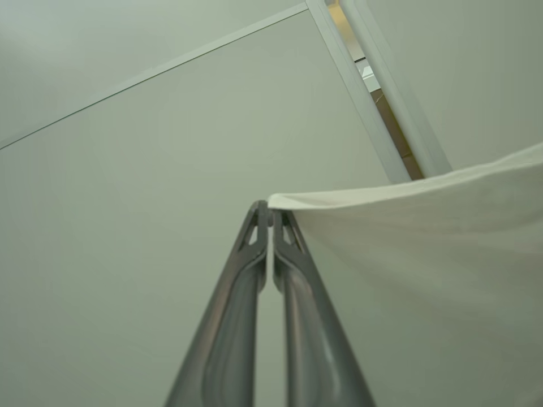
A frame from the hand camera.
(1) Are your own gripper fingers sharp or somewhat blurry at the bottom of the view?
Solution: Somewhat blurry
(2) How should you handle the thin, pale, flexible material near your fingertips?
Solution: Grip it gently, without tugging hard
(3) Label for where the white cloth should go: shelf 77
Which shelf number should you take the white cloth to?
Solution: You should take the white cloth to shelf 77.
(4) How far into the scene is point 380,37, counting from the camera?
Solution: ~0.463 m
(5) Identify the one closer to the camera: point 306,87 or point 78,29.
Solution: Point 306,87
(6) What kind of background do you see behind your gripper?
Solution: Plain pale panels with a narrow gap
